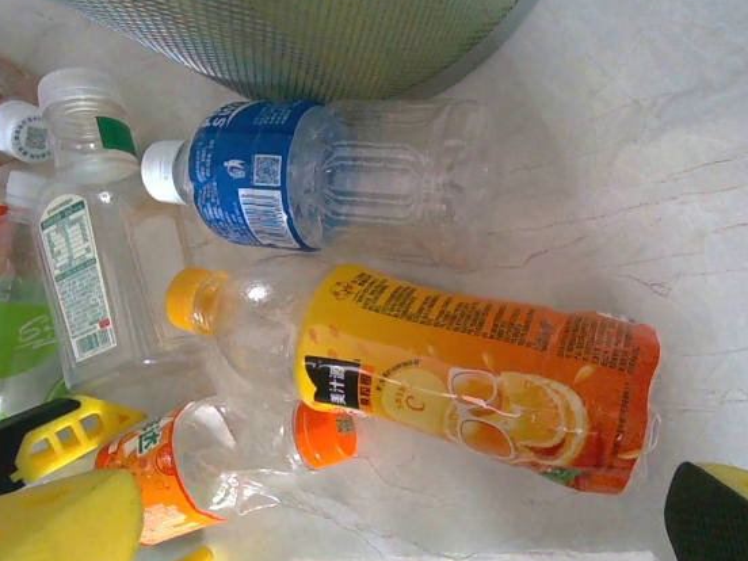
Q1. In a horizontally flipped copy of this photo, which side would the blue-labelled bottle at (388, 179) be on compared with the white cap at (16, 129), left or right?
A1. left

Q2. Which direction, right or left, would the white cap at (16, 129) travel in this view if relocated farther from the gripper on the same side?
A2. left

